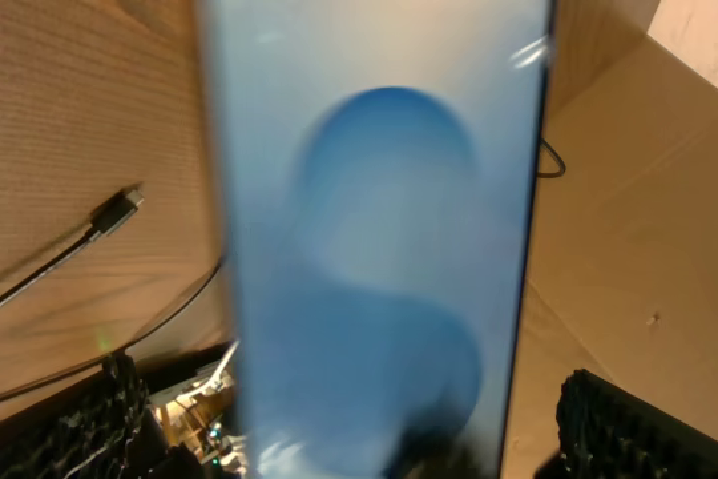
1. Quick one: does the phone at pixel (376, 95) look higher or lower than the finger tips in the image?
The phone at pixel (376, 95) is higher in the image.
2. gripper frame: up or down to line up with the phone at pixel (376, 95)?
The gripper should go up.
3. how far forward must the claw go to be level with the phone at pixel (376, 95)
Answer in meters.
About 0.020m, forward only.
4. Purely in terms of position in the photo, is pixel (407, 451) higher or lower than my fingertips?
Pixel (407, 451) is lower in the photo.
